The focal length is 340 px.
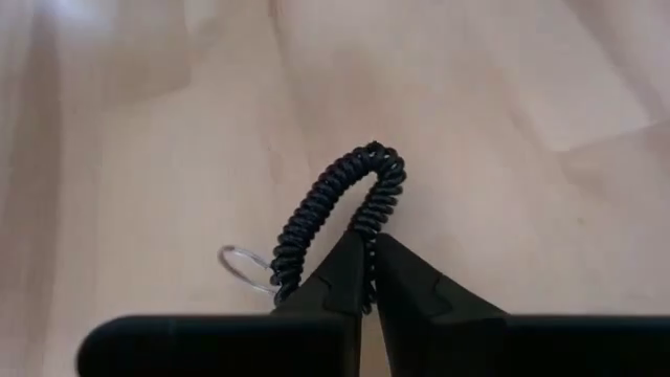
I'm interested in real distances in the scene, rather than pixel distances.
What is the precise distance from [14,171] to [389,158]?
0.570 feet

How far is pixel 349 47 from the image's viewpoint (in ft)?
0.512

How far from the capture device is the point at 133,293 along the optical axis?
0.419 ft

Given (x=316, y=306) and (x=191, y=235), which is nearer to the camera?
(x=316, y=306)

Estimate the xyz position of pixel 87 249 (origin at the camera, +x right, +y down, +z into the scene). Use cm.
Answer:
(-10.2, 2.4, 13.7)

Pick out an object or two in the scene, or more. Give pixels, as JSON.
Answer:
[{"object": "black coiled cord", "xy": [325, 199]}, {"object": "small metal ring", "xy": [243, 266]}]

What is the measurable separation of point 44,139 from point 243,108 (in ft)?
0.326

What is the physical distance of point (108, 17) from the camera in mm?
186

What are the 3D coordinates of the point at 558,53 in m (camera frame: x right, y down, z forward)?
(0.092, -0.058, 0.141)

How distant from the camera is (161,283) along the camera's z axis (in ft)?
0.419

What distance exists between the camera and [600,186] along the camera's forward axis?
119mm

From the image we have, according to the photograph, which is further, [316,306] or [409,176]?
[409,176]

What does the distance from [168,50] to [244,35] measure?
4.0 centimetres

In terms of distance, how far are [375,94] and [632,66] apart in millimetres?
103

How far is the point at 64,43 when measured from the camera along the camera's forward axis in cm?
18.3

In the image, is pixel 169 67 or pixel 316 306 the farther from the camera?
pixel 169 67

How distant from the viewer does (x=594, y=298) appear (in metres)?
0.107

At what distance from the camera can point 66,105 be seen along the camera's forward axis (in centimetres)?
16.7
